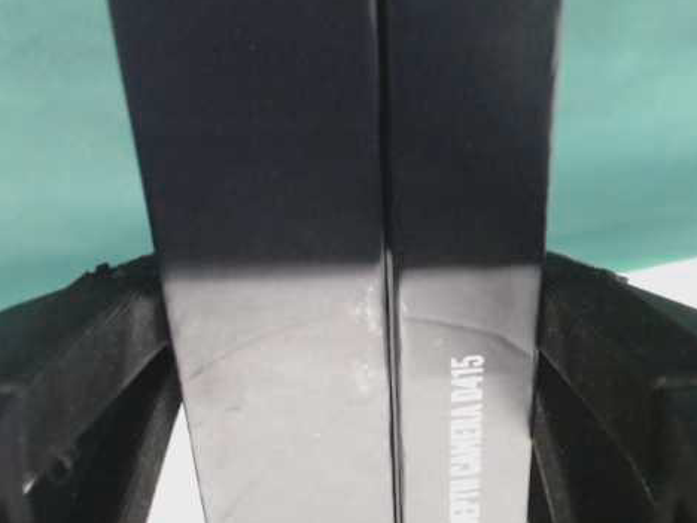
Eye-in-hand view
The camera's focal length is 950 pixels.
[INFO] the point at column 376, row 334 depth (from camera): 130 mm
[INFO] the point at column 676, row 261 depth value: 538 mm
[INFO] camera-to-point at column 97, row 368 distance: 118 mm
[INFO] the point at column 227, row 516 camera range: 147 mm
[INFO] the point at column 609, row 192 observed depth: 489 mm
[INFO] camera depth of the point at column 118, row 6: 99 mm
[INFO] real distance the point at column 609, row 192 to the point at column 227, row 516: 382 mm
